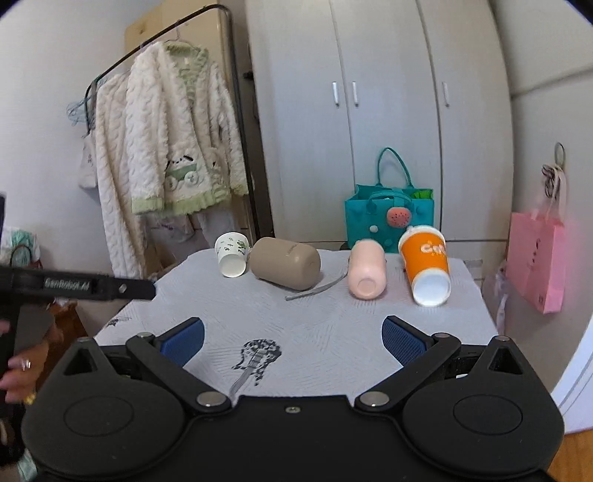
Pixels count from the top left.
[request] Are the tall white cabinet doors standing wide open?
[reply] No, they are closed.
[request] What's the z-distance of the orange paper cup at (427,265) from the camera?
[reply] Looks like 36.5 cm.
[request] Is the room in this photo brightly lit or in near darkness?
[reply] The room is brightly lit.
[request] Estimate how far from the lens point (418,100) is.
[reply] Estimated at 83.4 cm.
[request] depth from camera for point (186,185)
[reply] Estimated at 84.3 cm.
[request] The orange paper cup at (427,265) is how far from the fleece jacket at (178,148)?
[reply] Best guess: 78.8 cm.
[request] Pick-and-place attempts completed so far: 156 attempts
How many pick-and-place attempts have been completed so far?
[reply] 156 attempts
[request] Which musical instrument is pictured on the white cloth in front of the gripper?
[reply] A guitar
